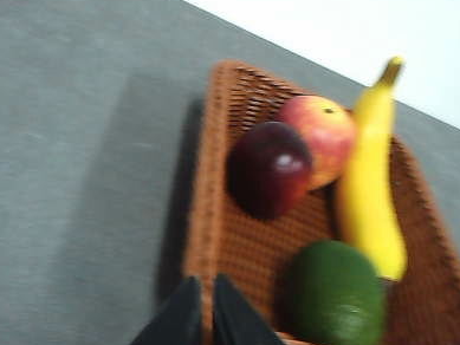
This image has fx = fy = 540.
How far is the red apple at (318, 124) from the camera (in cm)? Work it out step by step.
Real size: about 6.7 cm
Edge pixels: (307, 96), (340, 174)
Size in pixels = sqrt((340 - 307)^2 + (174 - 96)^2) = 85 px
Distance = focal length * real size / size in pixels = 540 * 6.7 / 85 = 42.6 cm
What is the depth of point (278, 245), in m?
0.38
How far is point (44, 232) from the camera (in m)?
0.31
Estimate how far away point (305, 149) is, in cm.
37.1
